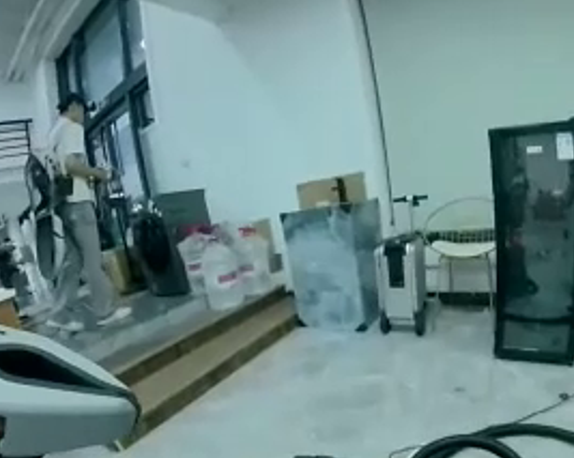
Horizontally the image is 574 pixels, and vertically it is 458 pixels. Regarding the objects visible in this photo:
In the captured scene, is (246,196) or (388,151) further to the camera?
(246,196)

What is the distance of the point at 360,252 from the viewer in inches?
79.24

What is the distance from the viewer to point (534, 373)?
3.703ft

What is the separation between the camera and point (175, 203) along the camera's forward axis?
278.3 centimetres

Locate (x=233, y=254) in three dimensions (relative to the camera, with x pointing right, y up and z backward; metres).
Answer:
(-0.424, -0.196, -2.542)

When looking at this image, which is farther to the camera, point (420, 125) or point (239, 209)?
point (239, 209)

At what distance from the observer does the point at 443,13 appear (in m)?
2.13

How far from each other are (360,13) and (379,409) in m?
2.83

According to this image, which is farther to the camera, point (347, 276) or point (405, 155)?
point (405, 155)

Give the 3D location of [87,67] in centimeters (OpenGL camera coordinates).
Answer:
(-362.6, 306.5, -544.2)

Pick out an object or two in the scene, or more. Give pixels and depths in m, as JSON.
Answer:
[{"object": "black hose", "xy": [512, 454], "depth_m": 0.555}]

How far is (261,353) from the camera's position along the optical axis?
193.4cm

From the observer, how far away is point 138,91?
4547 millimetres

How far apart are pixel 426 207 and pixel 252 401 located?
1.91 metres

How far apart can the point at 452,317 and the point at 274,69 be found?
2.44 meters

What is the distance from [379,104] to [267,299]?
71.46 inches

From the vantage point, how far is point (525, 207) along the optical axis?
3.954 ft

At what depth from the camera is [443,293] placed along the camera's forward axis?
2.19 m
